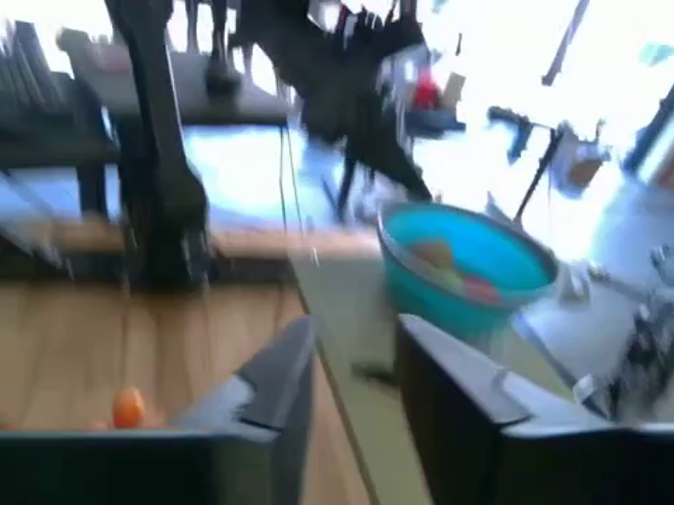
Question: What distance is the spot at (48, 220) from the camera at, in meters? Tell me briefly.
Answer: 0.7 m or so.

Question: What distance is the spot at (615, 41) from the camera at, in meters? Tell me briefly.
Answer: 4.0 m or so.

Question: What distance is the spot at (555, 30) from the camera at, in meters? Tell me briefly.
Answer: 3.8 m or so.

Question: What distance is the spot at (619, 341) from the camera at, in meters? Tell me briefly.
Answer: 2.4 m or so.

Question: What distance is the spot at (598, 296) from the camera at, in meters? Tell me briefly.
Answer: 2.7 m or so.

